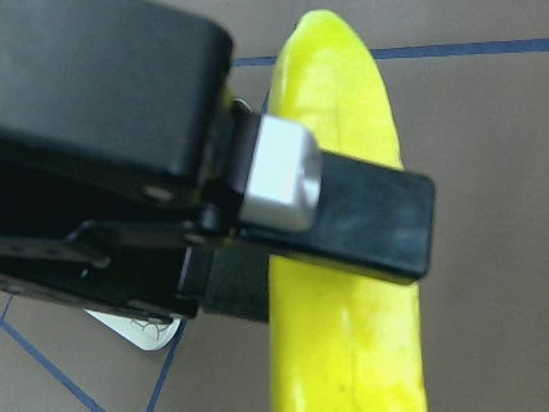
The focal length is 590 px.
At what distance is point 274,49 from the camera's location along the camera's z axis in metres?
0.617

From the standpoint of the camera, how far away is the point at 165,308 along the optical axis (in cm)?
17.1

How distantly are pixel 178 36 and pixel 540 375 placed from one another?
0.322 meters

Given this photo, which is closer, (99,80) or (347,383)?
(99,80)

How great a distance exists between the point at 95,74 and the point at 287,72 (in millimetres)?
64

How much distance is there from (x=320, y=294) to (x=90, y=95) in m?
0.064

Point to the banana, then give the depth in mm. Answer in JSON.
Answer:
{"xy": [352, 389], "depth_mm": 118}

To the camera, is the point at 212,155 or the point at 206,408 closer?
the point at 212,155

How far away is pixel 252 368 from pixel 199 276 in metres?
0.341

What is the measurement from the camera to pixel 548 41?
397 millimetres

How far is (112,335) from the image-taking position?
25.36 inches

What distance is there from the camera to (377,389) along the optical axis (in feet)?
0.387

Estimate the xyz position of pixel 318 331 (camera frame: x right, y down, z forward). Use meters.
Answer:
(0.009, 0.025, 0.121)

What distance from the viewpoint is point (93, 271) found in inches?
6.37

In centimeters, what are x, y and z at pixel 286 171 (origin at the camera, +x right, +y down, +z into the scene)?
(0.2, -0.5, 9.1)

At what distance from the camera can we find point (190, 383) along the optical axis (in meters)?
0.532

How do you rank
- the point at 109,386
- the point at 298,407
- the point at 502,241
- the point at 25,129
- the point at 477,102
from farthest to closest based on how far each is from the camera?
the point at 109,386 > the point at 477,102 > the point at 502,241 > the point at 298,407 > the point at 25,129

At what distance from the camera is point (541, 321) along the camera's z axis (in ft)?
1.118
